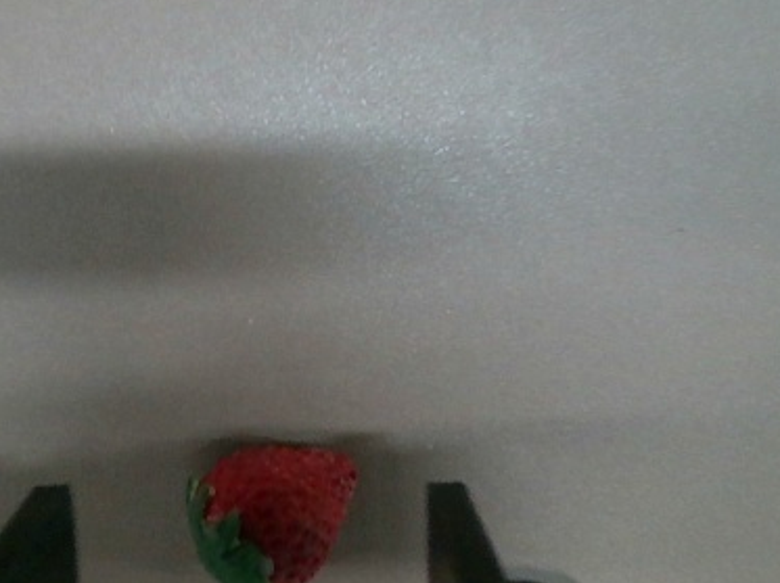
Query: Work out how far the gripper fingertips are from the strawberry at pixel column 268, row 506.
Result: 4 mm, roughly.
